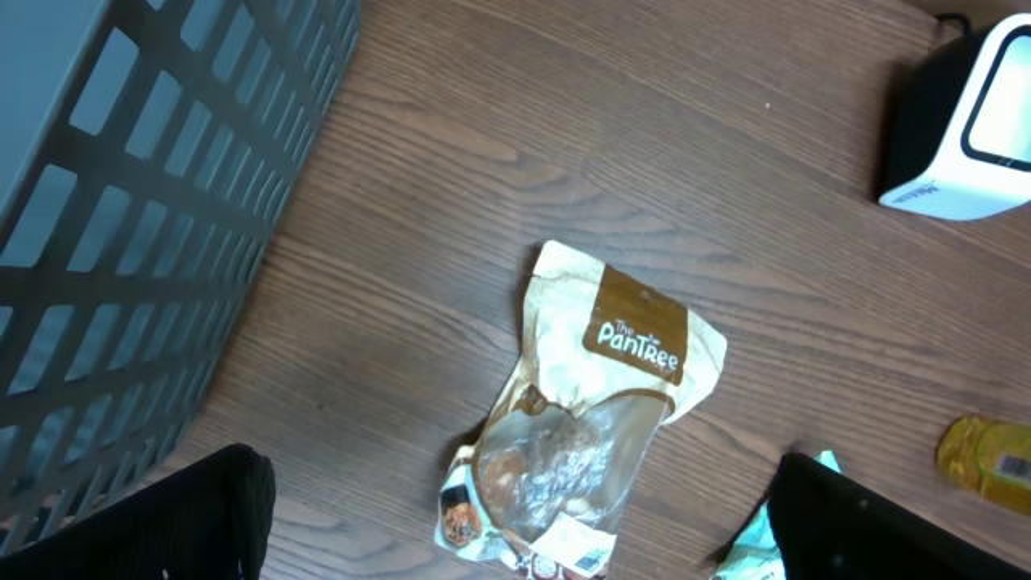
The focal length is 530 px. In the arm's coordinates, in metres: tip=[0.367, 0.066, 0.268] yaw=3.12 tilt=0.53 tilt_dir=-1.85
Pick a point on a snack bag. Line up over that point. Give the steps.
Snack bag: at (621, 361)
Where the gripper would land: (456, 361)
Offset right in the picture ≈ 0.102 m
Offset up in the picture ≈ 0.004 m
Picture right, in the arm's axes = (cos(yaw), sin(yaw)) = (cos(3.12), sin(3.12)) = (-1.000, 0.022)
Picture up, in the arm's axes = (-sin(yaw), cos(yaw)) = (-0.022, -1.000)
Move = offset right * picture right + offset up * picture up = 0.102 * (-1.000, 0.022) + 0.004 * (-0.022, -1.000) = (-0.102, -0.002) m
Goal = tip + move = (0.367, 0.066) + (-0.102, -0.002) = (0.265, 0.064) m
Length of the move = sqrt((-0.102)^2 + (-0.002)^2) = 0.102 m
Lined up to begin with (within 0.02 m)? 0.102 >= 0.02, so no
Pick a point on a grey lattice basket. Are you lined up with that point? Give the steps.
Grey lattice basket: at (166, 94)
Where the gripper would land: (456, 361)
Offset right in the picture ≈ -0.099 m
Offset up in the picture ≈ 0.098 m
Picture right, in the arm's axes = (cos(yaw), sin(yaw)) = (cos(3.12), sin(3.12)) = (-1.000, 0.022)
Picture up, in the arm's axes = (-sin(yaw), cos(yaw)) = (-0.022, -1.000)
Move = offset right * picture right + offset up * picture up = -0.099 * (-1.000, 0.022) + 0.098 * (-0.022, -1.000) = (0.097, -0.100) m
Goal = tip + move = (0.367, 0.066) + (0.097, -0.100) = (0.464, -0.034) m
Length of the move = sqrt(0.097^2 + (-0.100)^2) = 0.139 m
Lined up (within 0.02 m)? 0.139 >= 0.02, so no
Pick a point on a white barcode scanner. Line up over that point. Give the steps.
White barcode scanner: at (957, 163)
Where the gripper would land: (456, 361)
Offset right in the picture ≈ 0.335 m
Offset up in the picture ≈ 0.139 m
Picture right, in the arm's axes = (cos(yaw), sin(yaw)) = (cos(3.12), sin(3.12)) = (-1.000, 0.022)
Picture up, in the arm's axes = (-sin(yaw), cos(yaw)) = (-0.022, -1.000)
Move = offset right * picture right + offset up * picture up = 0.335 * (-1.000, 0.022) + 0.139 * (-0.022, -1.000) = (-0.338, -0.132) m
Goal = tip + move = (0.367, 0.066) + (-0.338, -0.132) = (0.029, -0.066) m
Length of the move = sqrt((-0.338)^2 + (-0.132)^2) = 0.363 m
Lined up to begin with (within 0.02 m)? 0.363 >= 0.02, so no
